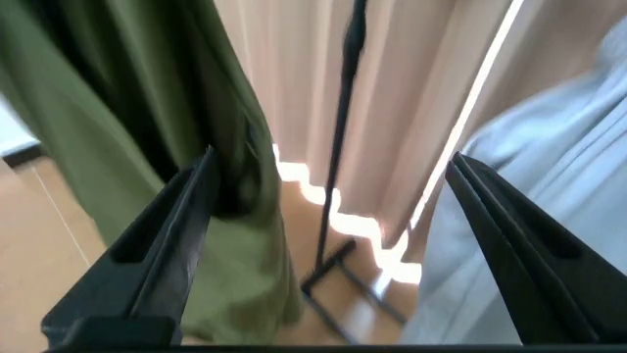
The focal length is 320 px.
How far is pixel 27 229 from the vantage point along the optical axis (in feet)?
3.729

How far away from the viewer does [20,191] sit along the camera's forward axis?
1235 mm

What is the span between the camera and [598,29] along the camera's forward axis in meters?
0.468

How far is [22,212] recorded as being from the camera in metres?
1.181

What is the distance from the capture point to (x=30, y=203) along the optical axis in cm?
120.3

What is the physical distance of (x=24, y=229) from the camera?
1136 millimetres

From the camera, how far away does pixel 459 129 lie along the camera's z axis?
0.691 meters

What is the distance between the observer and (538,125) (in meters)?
0.206
